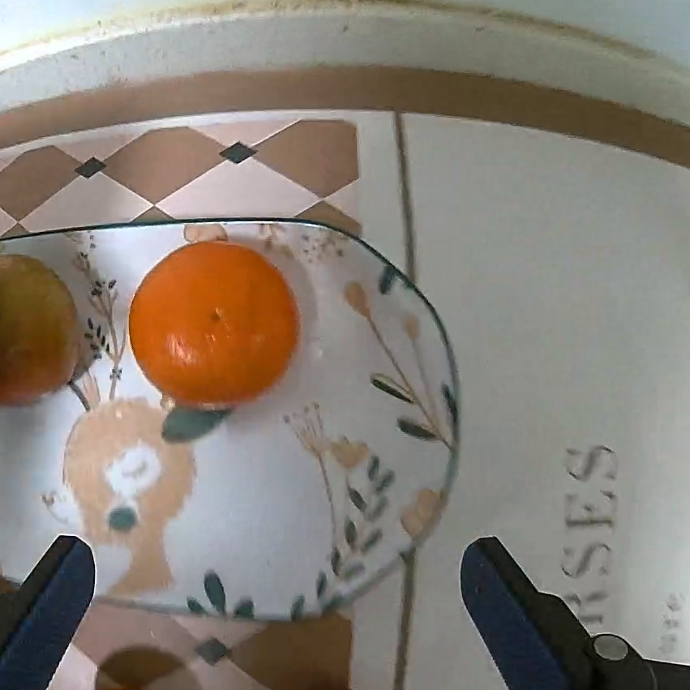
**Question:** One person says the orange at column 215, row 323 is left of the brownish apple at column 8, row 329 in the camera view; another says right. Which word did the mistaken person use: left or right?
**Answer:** left

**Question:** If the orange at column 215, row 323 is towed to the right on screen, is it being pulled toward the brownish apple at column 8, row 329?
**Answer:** no

